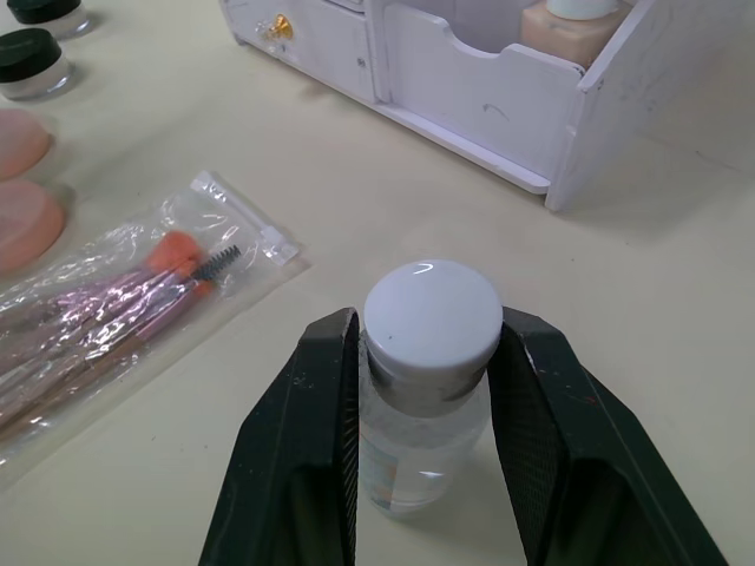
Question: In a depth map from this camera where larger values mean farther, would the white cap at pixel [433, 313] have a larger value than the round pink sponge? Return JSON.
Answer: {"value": "no"}

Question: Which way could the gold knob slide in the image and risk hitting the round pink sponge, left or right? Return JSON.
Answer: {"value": "left"}

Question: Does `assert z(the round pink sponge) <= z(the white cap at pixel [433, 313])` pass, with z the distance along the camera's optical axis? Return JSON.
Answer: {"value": "no"}

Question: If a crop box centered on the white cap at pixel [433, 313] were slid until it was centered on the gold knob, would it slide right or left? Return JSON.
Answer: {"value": "left"}

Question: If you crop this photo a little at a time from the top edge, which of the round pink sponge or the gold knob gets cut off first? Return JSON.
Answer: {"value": "the gold knob"}

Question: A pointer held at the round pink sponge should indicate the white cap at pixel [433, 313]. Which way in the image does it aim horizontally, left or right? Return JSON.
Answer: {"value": "right"}

